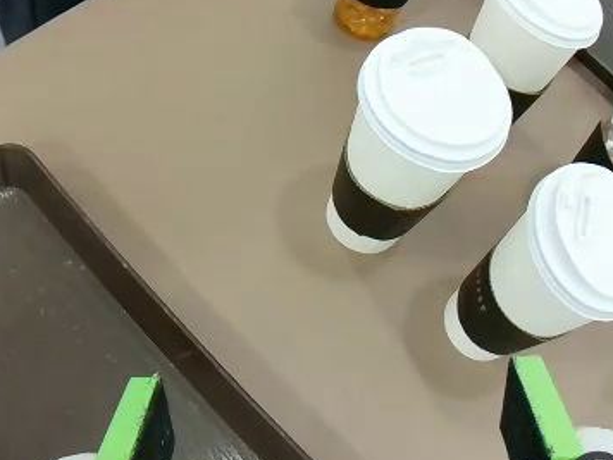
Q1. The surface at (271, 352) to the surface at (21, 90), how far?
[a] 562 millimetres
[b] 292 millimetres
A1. [b] 292 millimetres

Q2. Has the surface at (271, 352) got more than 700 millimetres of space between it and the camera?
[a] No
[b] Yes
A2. [a] No

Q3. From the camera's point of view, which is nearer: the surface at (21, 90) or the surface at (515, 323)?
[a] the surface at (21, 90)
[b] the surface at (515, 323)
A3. [b] the surface at (515, 323)

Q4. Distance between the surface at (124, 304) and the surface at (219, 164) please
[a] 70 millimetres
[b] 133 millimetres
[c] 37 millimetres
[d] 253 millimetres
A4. [b] 133 millimetres

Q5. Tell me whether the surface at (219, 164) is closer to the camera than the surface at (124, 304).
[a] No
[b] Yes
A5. [a] No

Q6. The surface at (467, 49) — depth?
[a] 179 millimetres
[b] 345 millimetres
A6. [b] 345 millimetres

